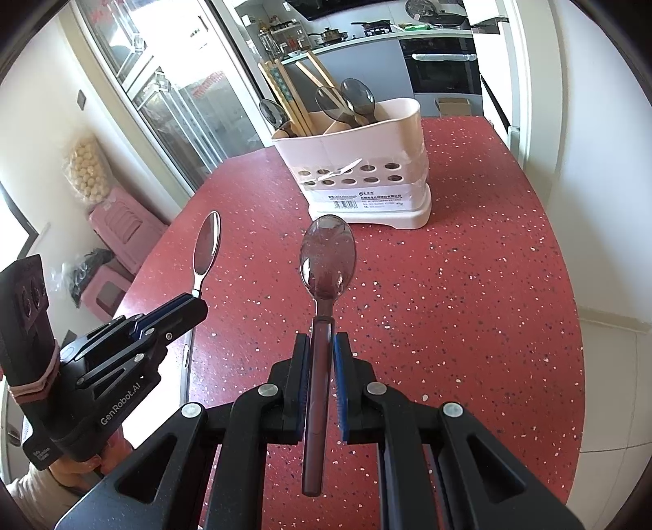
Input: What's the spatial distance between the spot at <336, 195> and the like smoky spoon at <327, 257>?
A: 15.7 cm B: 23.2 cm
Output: A
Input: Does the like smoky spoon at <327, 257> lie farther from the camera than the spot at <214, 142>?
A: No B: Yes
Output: A
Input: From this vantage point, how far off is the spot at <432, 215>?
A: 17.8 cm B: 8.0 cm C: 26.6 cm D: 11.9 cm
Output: C
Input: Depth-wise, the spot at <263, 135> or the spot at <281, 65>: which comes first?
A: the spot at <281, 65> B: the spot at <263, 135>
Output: A
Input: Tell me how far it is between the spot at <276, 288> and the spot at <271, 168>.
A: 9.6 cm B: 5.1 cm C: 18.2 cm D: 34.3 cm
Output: D
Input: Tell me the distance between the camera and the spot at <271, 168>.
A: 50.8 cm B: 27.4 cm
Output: A
